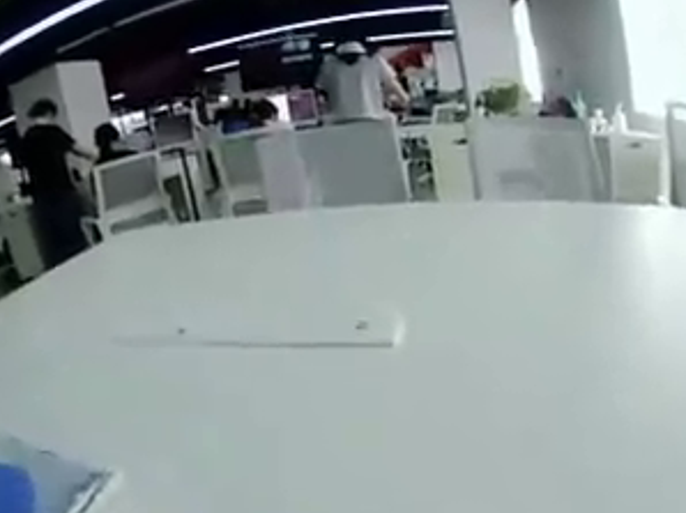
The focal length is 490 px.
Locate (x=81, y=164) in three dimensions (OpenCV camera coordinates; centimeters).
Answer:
(-189.4, -76.6, 321.0)

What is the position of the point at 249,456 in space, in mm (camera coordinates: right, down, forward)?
(-61, 136, 304)

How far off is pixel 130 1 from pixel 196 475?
215.81 inches

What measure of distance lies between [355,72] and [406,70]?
128.23 inches

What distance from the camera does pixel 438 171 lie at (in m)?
2.941

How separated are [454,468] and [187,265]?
59.7cm

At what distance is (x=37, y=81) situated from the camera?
190.32 inches

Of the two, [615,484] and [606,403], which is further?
[606,403]

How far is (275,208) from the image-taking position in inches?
59.98

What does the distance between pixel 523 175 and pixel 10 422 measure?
55.84 inches

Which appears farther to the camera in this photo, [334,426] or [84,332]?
[84,332]

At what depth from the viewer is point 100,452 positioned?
312 millimetres

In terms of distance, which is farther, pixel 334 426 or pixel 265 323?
pixel 265 323

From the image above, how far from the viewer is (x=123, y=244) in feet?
3.296

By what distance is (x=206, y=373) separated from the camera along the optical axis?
419 millimetres

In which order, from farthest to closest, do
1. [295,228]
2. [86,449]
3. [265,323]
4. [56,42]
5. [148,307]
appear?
[56,42] → [295,228] → [148,307] → [265,323] → [86,449]

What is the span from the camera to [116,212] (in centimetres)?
273.6

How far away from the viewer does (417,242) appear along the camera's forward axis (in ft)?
2.421

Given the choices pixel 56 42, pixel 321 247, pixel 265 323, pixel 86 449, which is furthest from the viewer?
pixel 56 42

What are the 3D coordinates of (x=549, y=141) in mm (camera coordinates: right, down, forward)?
(657, -376, 1398)

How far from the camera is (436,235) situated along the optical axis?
758mm

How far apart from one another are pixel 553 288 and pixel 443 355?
0.202 metres

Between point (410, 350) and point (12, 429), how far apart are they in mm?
377
